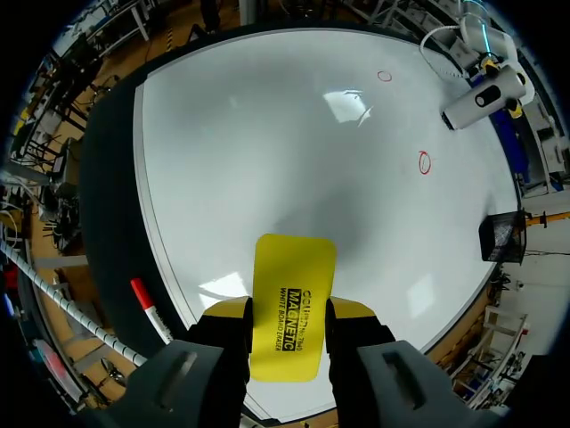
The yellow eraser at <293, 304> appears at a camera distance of 10.0 cm.
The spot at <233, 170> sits 17.5 cm from the camera.
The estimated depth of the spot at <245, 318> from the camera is 8.4 cm.
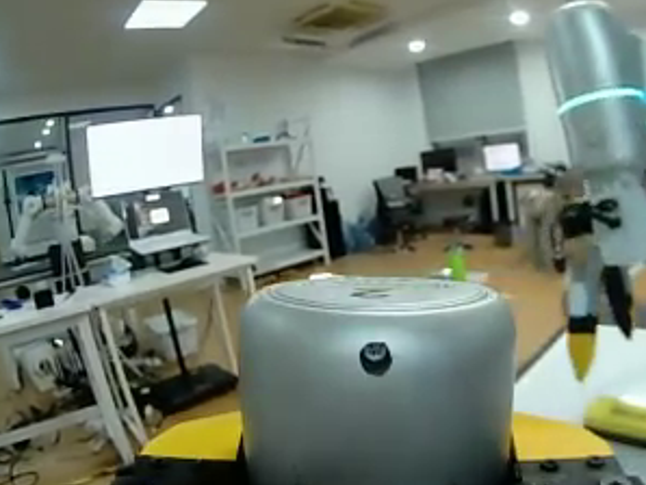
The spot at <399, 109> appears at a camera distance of 585.0 cm.
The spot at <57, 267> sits 253.1 cm from the camera.
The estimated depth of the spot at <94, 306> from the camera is 162.0 cm.
